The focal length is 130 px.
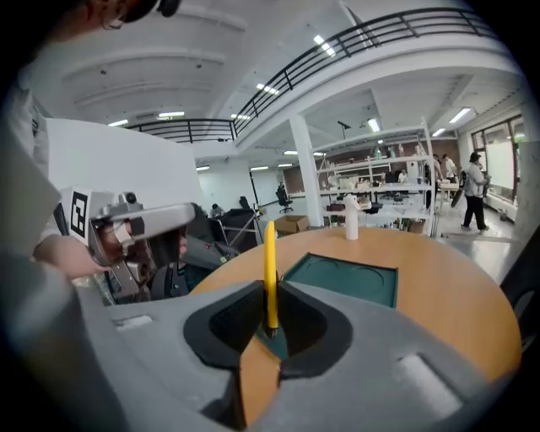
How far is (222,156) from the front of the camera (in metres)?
3.47

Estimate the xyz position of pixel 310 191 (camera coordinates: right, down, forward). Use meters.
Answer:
(0.760, -0.484, 2.375)

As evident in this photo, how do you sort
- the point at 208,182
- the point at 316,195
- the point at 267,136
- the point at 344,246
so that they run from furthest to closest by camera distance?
the point at 208,182
the point at 267,136
the point at 316,195
the point at 344,246

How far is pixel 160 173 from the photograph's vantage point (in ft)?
4.64

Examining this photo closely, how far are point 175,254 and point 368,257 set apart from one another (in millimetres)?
546

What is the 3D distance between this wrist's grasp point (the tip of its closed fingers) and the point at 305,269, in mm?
254

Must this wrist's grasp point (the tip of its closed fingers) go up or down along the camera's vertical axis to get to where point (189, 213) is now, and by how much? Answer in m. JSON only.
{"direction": "up", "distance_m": 0.056}

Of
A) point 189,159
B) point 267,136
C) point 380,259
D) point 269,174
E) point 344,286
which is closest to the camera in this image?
point 344,286

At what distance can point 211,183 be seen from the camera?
429.4 centimetres

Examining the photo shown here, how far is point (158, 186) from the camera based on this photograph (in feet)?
4.53

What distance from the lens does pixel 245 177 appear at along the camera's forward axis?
5149 mm

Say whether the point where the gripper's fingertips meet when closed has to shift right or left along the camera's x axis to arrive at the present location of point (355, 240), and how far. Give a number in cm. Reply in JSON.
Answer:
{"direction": "right", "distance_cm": 38.8}

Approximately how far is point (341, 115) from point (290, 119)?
152.0 centimetres

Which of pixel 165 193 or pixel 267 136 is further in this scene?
pixel 267 136

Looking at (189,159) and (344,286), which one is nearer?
(344,286)

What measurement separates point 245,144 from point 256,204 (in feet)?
8.68

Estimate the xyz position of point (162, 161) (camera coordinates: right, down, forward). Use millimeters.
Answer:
(-1586, -794, 1433)

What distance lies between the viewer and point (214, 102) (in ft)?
12.41

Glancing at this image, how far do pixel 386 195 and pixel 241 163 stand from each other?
631.0 cm

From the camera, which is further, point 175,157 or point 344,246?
point 175,157

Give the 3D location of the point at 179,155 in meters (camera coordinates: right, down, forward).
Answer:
(-1.443, -0.947, 1.629)

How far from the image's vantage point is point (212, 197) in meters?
4.32

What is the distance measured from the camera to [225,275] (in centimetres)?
47.1

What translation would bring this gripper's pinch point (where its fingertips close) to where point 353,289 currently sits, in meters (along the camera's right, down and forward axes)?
(0.178, 0.102, 0.112)

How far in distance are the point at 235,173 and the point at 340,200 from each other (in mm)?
4026

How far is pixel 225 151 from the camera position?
3444mm

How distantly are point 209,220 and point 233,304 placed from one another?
1505 millimetres
